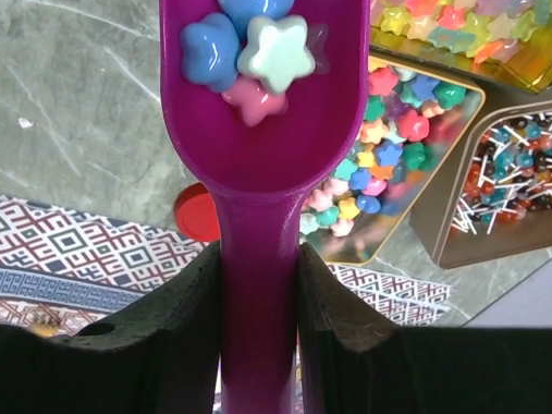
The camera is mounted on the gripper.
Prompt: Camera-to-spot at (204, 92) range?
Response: ~12.3 cm

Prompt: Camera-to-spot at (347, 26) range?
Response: ~11.8 cm

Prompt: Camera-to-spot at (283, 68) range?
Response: ~11.8 cm

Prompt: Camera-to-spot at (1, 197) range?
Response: ~33.1 cm

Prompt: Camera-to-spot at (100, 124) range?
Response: ~30.7 cm

